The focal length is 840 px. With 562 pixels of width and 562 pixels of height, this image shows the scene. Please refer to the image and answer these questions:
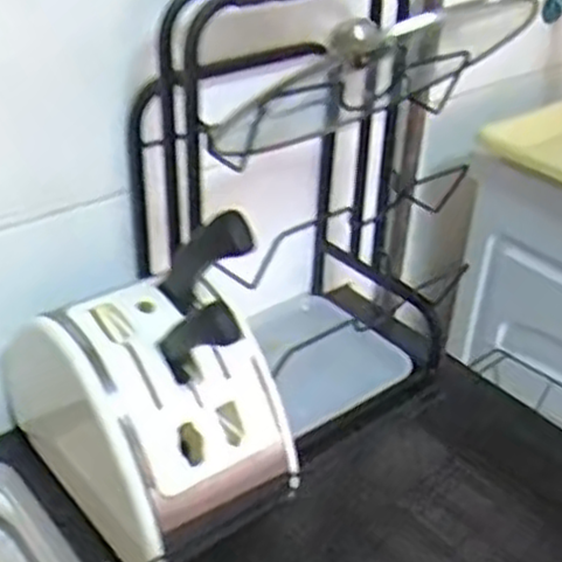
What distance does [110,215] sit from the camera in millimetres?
743

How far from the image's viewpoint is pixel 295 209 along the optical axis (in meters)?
0.92

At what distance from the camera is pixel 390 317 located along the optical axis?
1.02 m

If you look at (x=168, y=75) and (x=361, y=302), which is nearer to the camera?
(x=168, y=75)

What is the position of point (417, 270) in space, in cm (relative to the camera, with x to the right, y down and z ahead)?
(16.1, -1.2, 98.8)

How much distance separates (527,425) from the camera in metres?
0.84

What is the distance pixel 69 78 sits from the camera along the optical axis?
787 mm

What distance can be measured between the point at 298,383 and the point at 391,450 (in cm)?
12.0

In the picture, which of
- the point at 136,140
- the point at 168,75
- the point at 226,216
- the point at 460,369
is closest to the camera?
the point at 226,216

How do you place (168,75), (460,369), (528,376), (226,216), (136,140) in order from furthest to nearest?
(460,369) → (528,376) → (136,140) → (168,75) → (226,216)

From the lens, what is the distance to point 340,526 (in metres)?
0.69

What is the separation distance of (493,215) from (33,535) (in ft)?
1.93

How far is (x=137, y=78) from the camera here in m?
0.77

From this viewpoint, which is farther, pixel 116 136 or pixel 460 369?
pixel 460 369

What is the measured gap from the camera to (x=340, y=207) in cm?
89.4

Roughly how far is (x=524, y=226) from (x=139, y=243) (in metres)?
0.42

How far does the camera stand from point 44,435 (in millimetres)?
750

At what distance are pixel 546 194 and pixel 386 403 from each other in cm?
27.3

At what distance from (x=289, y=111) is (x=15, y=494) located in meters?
0.43

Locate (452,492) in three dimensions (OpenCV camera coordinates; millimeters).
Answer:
(154, 190, 750)

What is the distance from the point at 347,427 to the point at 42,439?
28.8 centimetres

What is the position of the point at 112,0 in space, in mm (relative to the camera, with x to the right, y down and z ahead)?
(-148, -247, 744)

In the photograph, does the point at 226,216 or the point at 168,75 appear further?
the point at 168,75
